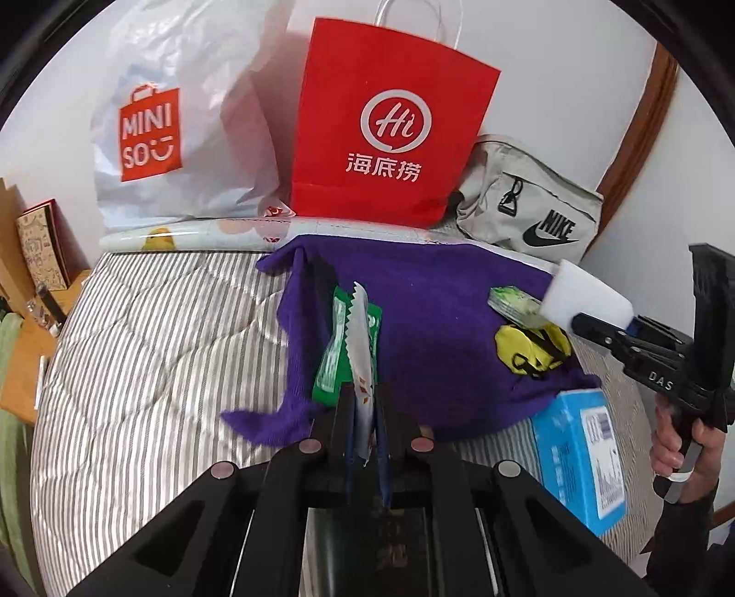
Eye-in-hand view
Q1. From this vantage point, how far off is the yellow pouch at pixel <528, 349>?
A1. 25.8 cm

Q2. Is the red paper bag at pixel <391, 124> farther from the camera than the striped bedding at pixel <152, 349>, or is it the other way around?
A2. The red paper bag

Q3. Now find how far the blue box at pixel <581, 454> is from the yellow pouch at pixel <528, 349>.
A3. 12.5 cm

